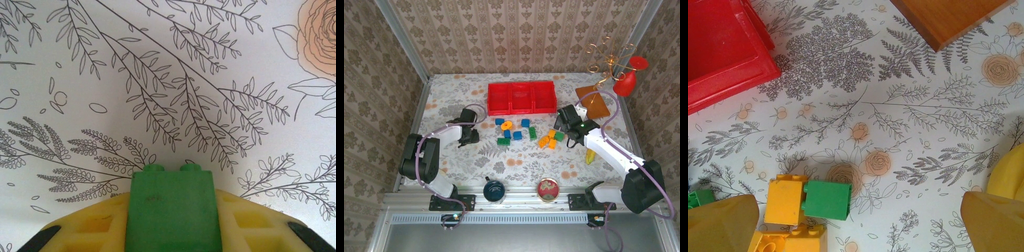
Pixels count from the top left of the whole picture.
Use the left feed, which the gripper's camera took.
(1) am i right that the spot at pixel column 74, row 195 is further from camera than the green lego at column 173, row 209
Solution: Yep.
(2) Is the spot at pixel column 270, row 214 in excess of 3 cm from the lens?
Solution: Yep.
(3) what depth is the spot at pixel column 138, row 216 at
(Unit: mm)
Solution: 71
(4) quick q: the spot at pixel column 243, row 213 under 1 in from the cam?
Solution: Nope.
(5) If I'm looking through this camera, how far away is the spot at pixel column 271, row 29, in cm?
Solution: 8.3
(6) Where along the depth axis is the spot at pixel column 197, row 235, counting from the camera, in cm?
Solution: 6.7
